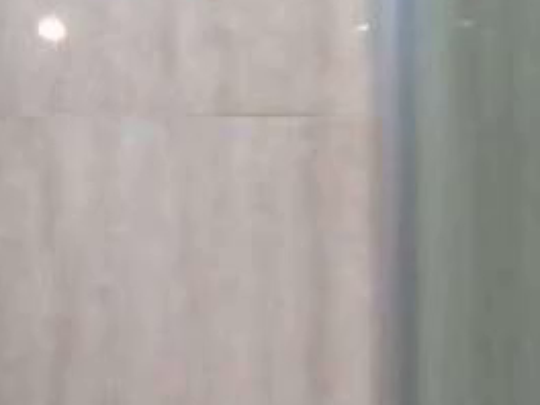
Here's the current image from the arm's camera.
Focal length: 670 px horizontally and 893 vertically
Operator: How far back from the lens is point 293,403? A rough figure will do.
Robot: 84 cm.
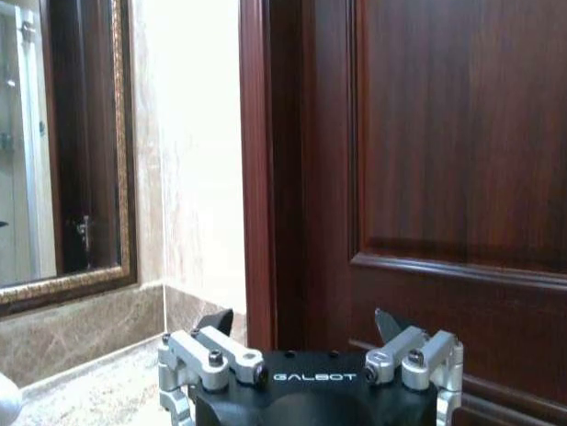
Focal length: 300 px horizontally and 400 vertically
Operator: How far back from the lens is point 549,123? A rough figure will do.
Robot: 41 cm.
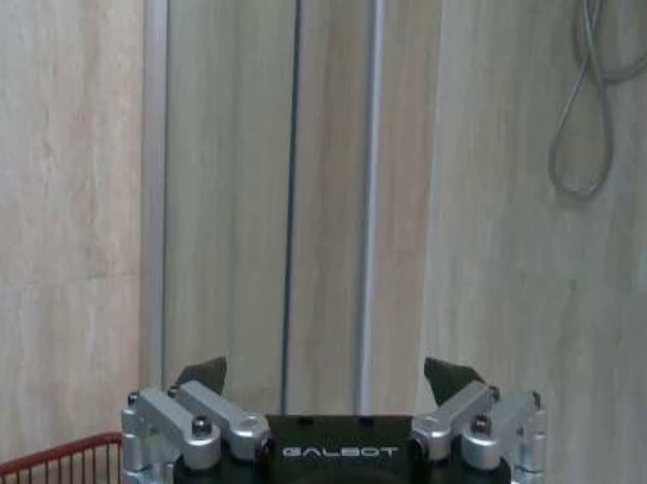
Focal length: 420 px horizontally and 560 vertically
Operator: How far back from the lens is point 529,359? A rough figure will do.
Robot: 105 cm.
